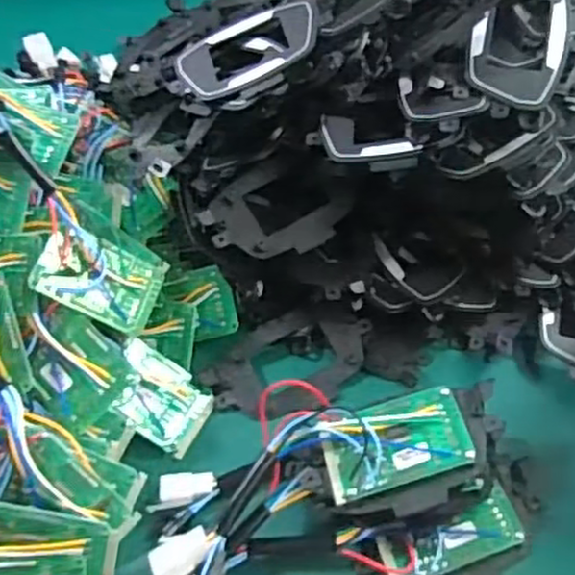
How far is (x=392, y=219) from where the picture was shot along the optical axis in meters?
0.52

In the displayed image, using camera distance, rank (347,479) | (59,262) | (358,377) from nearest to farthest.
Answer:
(347,479) → (59,262) → (358,377)

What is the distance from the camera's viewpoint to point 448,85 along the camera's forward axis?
0.42 metres

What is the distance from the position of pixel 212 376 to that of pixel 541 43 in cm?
30.8

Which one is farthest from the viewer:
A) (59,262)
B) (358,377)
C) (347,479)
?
(358,377)

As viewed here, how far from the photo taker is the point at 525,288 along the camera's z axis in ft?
1.57

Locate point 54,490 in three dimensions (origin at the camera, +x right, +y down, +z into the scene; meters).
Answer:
(-0.124, 0.107, 0.416)

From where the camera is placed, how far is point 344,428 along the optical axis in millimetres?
419

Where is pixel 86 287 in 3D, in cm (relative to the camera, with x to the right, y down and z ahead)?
(-12.3, -0.2, 45.7)

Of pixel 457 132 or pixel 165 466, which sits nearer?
pixel 457 132

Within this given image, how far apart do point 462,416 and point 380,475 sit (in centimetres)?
5.9

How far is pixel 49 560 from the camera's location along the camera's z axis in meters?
0.41

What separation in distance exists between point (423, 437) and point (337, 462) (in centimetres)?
5.0

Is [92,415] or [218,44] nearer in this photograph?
[92,415]

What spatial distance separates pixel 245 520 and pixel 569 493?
0.610 feet

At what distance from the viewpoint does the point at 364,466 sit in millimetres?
401

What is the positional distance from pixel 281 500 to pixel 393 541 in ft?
0.23

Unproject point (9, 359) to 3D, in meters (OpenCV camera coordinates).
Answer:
(-0.157, 0.039, 0.434)

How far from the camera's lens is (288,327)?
51.3 centimetres

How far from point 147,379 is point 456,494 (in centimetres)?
20.7

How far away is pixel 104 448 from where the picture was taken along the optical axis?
0.45 m

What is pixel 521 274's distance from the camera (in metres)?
0.49

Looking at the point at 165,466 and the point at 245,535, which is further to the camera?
the point at 165,466
